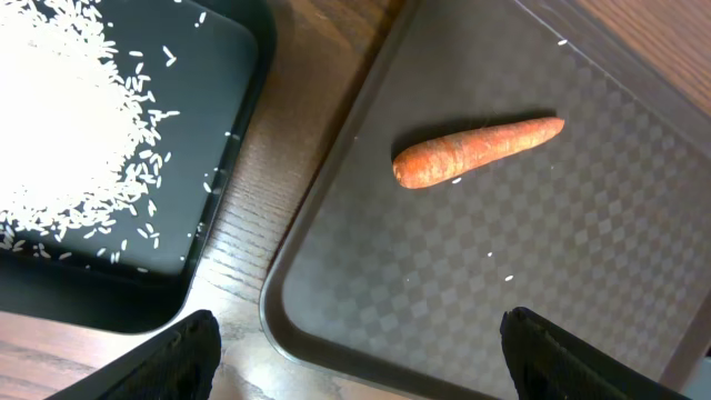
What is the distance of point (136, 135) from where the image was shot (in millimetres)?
203

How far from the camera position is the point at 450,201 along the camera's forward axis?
0.850ft

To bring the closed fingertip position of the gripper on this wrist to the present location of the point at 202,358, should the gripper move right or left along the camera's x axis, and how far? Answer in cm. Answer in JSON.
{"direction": "left", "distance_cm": 3.7}

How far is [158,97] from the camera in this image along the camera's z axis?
0.20 m

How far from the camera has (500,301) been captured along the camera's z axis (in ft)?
0.94

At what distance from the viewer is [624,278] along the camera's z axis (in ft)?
1.04

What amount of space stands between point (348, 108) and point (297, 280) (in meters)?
0.12

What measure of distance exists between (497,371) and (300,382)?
16.3 centimetres

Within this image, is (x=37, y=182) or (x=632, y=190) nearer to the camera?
(x=37, y=182)

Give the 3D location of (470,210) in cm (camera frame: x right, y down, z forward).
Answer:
(8.2, 0.7, 26.4)

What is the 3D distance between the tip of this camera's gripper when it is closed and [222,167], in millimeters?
155

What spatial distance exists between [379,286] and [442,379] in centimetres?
10.1

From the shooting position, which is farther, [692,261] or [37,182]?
[692,261]

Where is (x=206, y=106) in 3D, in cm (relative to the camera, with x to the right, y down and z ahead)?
(-8.9, -5.5, 20.9)

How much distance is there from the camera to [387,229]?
25.1 centimetres

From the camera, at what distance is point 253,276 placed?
0.24 meters

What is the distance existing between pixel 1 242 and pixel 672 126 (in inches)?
18.80

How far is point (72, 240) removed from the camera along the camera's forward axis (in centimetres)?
20.6

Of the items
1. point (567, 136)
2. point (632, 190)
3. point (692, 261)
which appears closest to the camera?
point (567, 136)

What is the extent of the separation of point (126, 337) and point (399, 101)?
0.23 meters

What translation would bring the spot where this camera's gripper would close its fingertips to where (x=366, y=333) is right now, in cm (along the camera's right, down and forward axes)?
(0.6, 6.3, 16.7)

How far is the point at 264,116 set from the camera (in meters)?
0.22

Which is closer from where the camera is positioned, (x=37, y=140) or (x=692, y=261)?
(x=37, y=140)

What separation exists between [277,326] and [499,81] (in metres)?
0.23

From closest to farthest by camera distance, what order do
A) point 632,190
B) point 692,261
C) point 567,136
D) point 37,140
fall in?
point 37,140, point 567,136, point 632,190, point 692,261

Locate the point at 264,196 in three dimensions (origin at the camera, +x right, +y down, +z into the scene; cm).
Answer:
(-5.9, -0.3, 23.0)

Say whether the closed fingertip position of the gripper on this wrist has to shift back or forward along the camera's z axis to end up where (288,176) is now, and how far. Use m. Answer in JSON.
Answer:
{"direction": "forward", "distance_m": 0.136}
